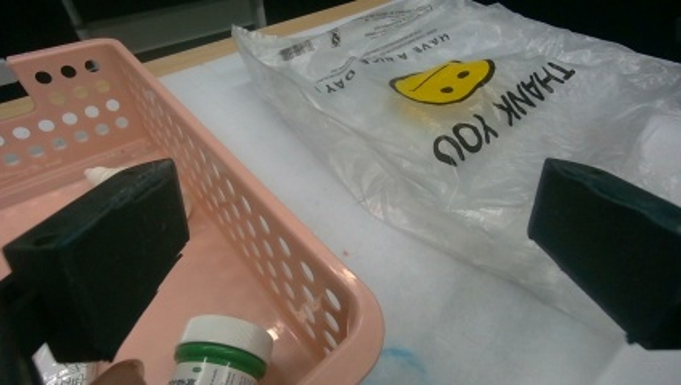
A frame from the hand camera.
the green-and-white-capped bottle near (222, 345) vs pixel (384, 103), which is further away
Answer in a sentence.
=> Between the green-and-white-capped bottle near (222, 345) and pixel (384, 103), the one lying at greater depth is pixel (384, 103).
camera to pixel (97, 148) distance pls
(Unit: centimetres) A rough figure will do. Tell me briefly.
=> Pixel (97, 148) is at a depth of 28 centimetres.
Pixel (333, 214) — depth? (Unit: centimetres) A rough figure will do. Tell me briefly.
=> The depth of pixel (333, 214) is 24 centimetres.
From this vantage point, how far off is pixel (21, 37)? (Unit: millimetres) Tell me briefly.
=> The z-distance from the camera to pixel (21, 37) is 1289 millimetres.
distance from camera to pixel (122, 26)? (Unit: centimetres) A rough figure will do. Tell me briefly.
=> In camera coordinates, pixel (122, 26) has a depth of 139 centimetres.
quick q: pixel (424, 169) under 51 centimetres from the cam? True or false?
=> True
